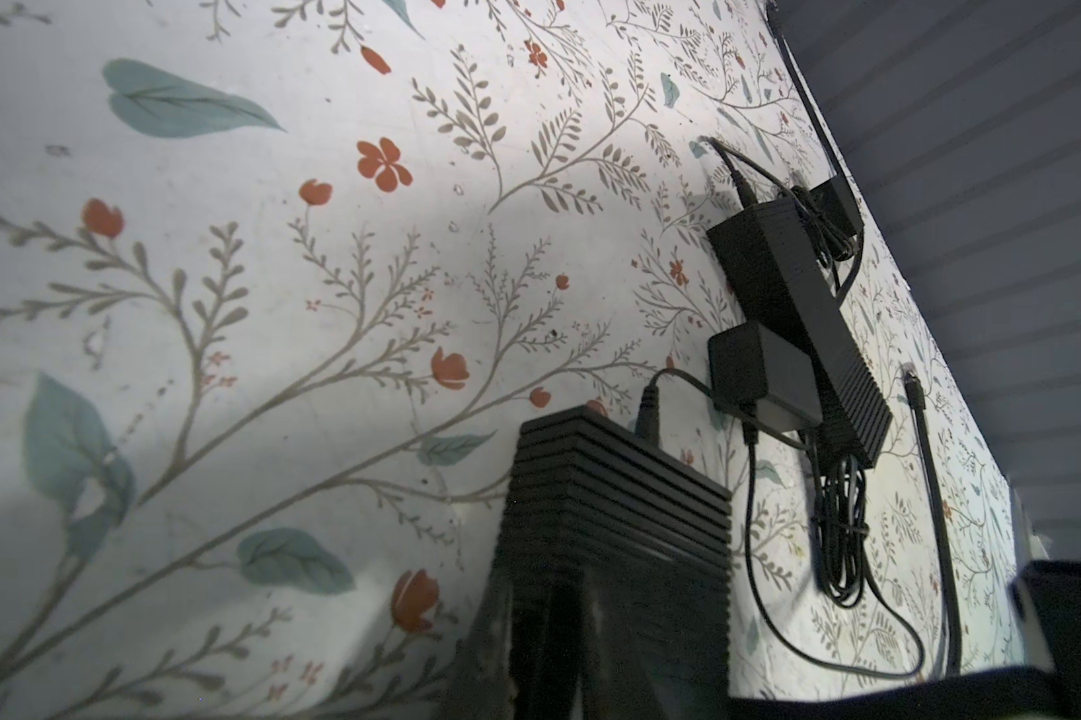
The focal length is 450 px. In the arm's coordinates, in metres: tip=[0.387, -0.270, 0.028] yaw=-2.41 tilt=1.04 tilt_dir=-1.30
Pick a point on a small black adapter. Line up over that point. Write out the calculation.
Small black adapter: at (763, 384)
Spot straight below the gripper: (542, 599)
Offset right in the picture: about 0.115 m
Offset up in the picture: about 0.067 m
Picture right, in the arm's axes = (cos(yaw), sin(yaw)) = (cos(-2.41), sin(-2.41)) = (-0.744, -0.668)
Picture up, in the arm's axes = (-sin(yaw), cos(yaw)) = (0.668, -0.744)
Move = offset right * picture right + offset up * picture up = 0.115 * (-0.744, -0.668) + 0.067 * (0.668, -0.744) = (-0.041, -0.127) m
New position = tip + move = (0.387, -0.270) + (-0.041, -0.127) = (0.346, -0.397) m
Distance to move = sqrt((-0.041)^2 + (-0.127)^2) = 0.133 m
Lined up to begin with (within 0.02 m)? 0.133 >= 0.02, so no
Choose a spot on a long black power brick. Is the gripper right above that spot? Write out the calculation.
Long black power brick: at (799, 316)
Spot straight below the gripper: (542, 599)
Offset right in the picture: about 0.164 m
Offset up in the picture: about 0.111 m
Picture right, in the arm's axes = (cos(yaw), sin(yaw)) = (cos(-2.41), sin(-2.41)) = (-0.744, -0.668)
Picture up, in the arm's axes = (-sin(yaw), cos(yaw)) = (0.668, -0.744)
Move = offset right * picture right + offset up * picture up = 0.164 * (-0.744, -0.668) + 0.111 * (0.668, -0.744) = (-0.048, -0.192) m
New position = tip + move = (0.387, -0.270) + (-0.048, -0.192) = (0.339, -0.462) m
Distance to move = sqrt((-0.048)^2 + (-0.192)^2) = 0.198 m
Lined up (within 0.02 m)? 0.198 >= 0.02, so no
